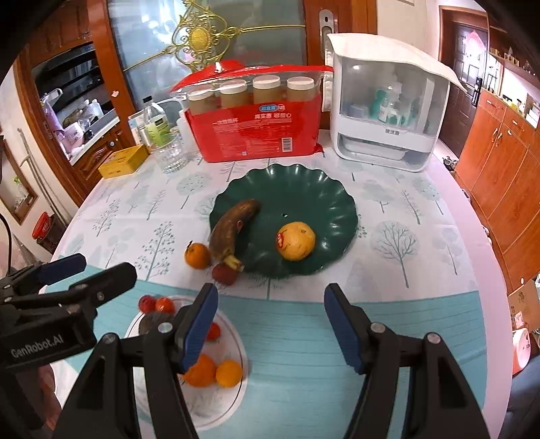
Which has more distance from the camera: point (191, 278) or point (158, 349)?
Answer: point (191, 278)
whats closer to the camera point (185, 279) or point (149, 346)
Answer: point (149, 346)
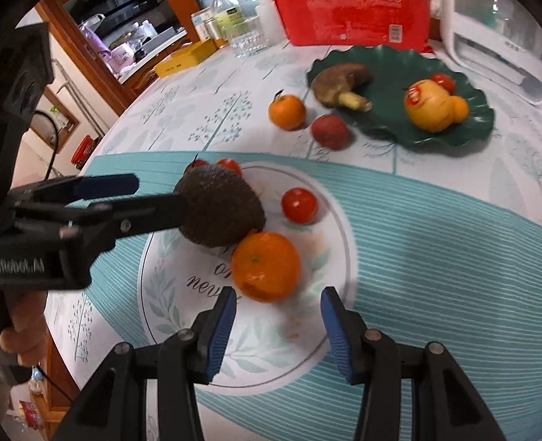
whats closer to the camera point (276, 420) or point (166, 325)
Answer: point (276, 420)
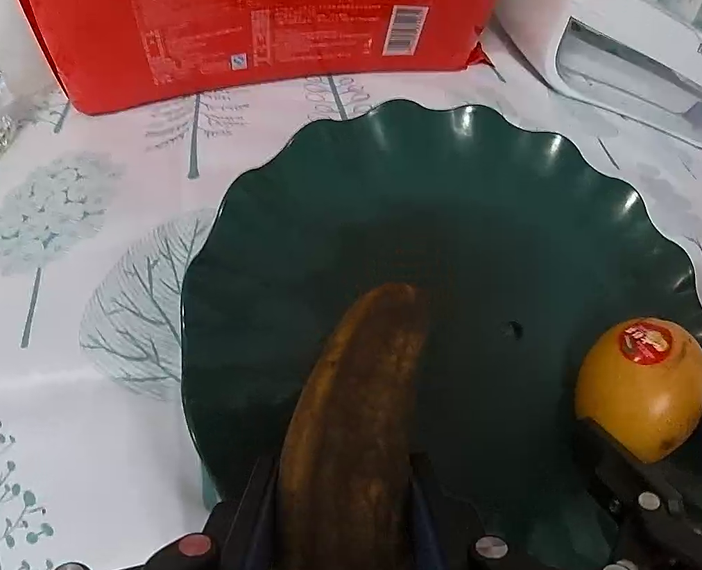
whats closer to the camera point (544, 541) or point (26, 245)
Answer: point (544, 541)
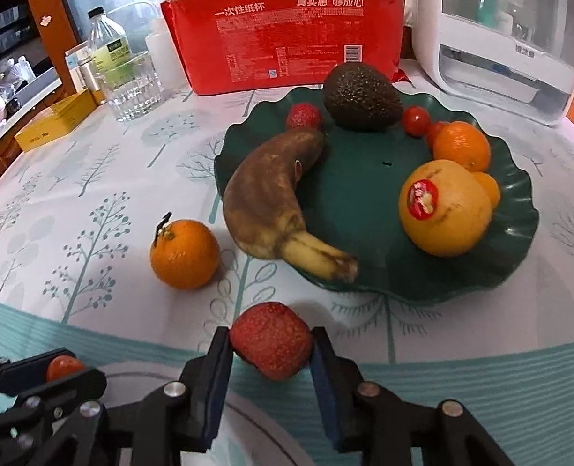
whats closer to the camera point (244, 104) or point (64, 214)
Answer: point (64, 214)
